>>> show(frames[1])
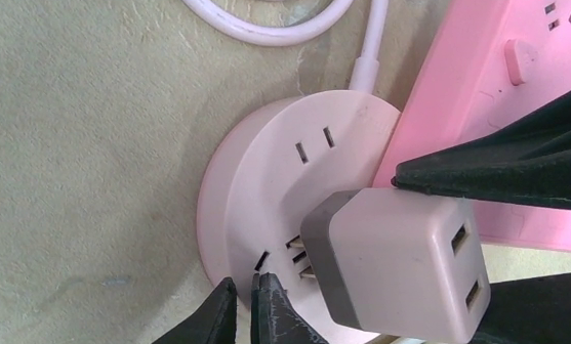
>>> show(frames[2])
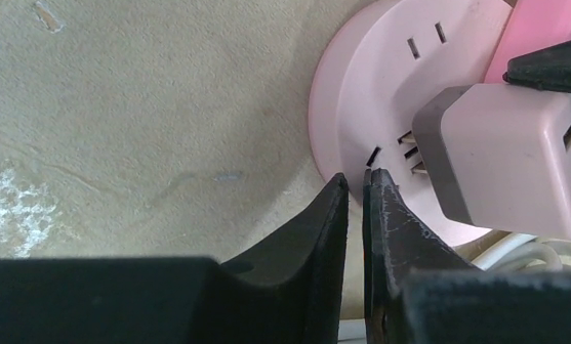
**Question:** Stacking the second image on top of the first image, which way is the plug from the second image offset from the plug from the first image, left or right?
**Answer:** right

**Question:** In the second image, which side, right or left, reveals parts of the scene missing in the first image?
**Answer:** left

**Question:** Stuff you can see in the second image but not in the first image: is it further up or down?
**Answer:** down

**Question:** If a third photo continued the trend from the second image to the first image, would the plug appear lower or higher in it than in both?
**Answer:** lower

